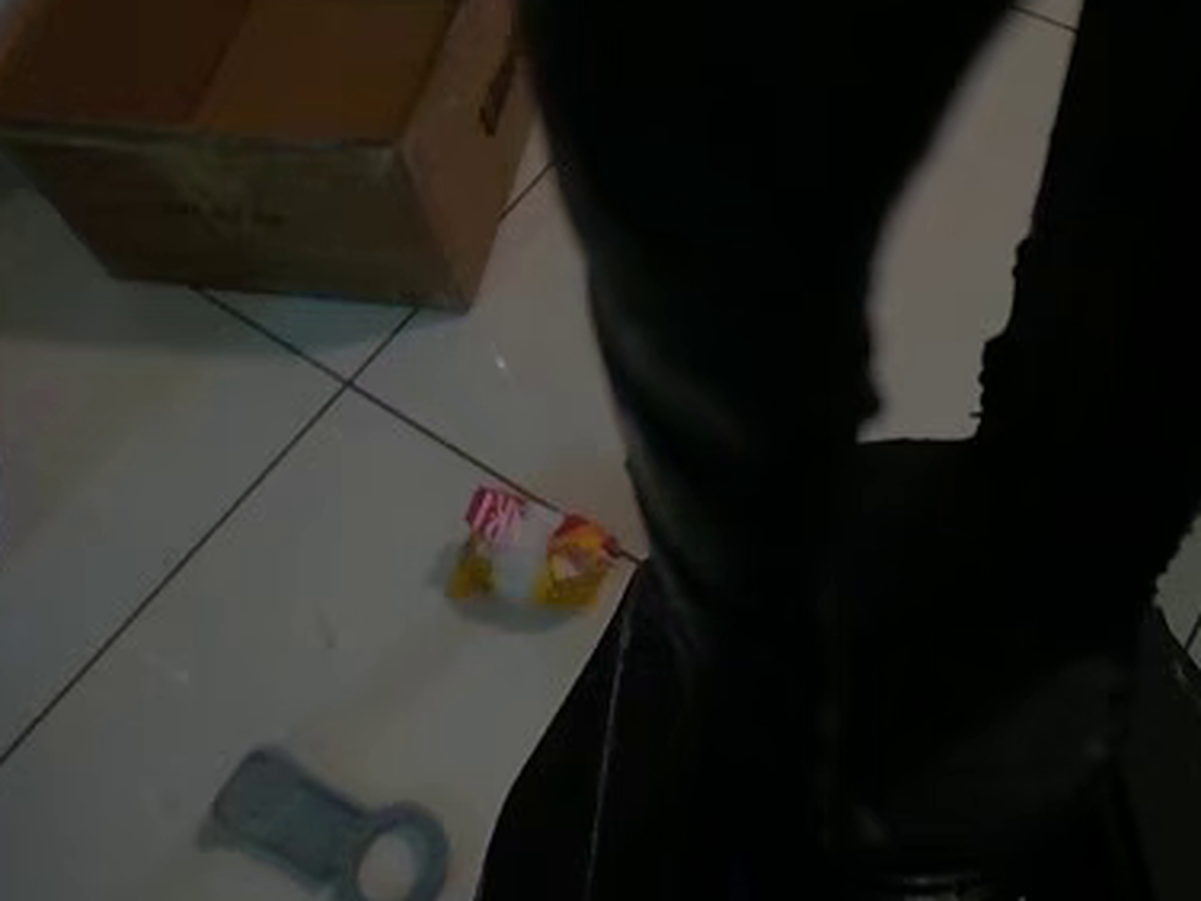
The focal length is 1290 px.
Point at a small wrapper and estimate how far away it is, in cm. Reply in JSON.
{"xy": [541, 557], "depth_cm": 77.2}
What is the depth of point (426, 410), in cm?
89.0
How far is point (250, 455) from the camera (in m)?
0.877
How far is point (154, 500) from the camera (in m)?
0.864
